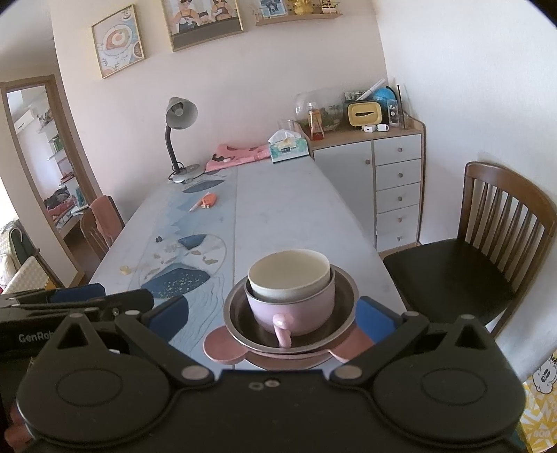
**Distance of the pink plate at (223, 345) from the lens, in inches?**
It's 13.4 in away.

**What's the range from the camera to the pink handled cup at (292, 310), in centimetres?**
30.8 cm, roughly.

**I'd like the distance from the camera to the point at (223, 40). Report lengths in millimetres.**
Maybe 1069 mm.

